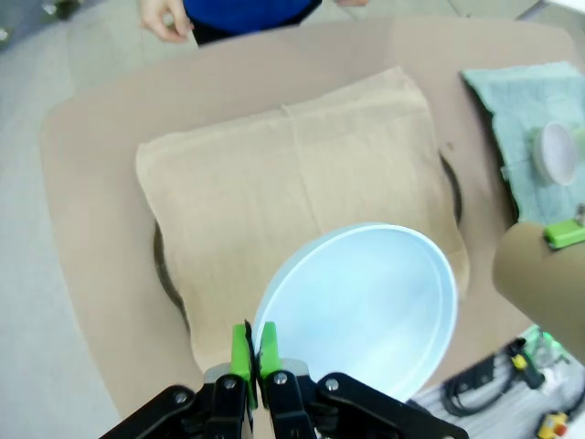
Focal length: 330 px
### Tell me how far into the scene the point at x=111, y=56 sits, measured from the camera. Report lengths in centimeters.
125.1 cm.

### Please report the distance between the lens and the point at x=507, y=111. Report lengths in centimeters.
The depth is 46.2 cm.

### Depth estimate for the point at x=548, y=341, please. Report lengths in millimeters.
It's 633 mm away.

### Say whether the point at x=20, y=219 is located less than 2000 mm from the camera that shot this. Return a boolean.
true

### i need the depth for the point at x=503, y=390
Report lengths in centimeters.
I'd estimate 62.3 cm.

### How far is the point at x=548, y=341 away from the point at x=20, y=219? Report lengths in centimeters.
My estimate is 200.6 cm.

